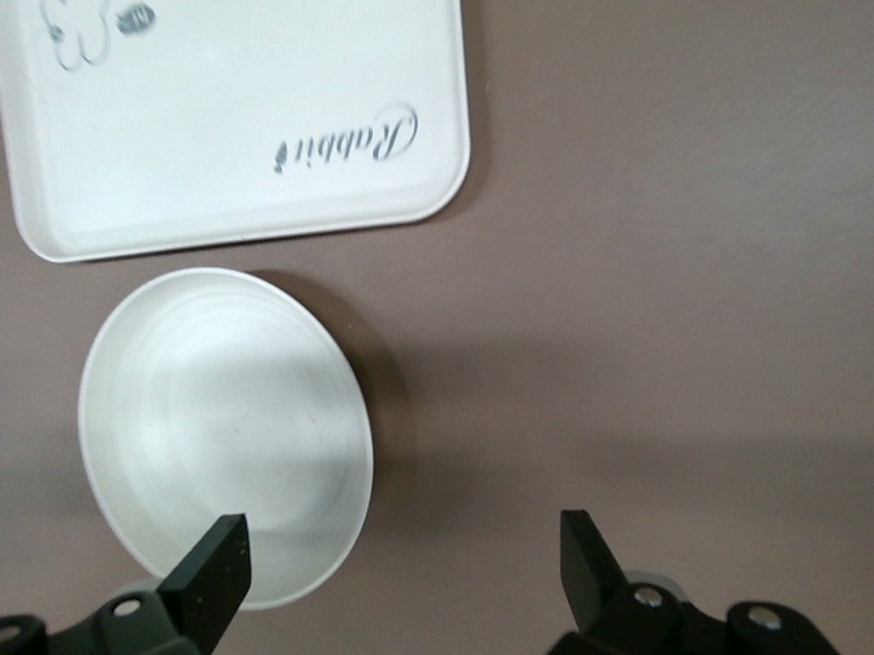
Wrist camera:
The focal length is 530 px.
Relative to where the jaws point in the wrist view, the rectangular tray at <234, 123> is 16.2cm up.
In this image, the round cream plate at <226, 430> sits on the gripper's left.
To grasp the rectangular tray at <234, 123>, the jaws have to slide left.
In the pointing direction, the distance still to close between the jaws and the rectangular tray at <234, 123> is 16.0cm.
Relative to the camera, the round cream plate at <226, 430> sits at a depth of 32.6cm.
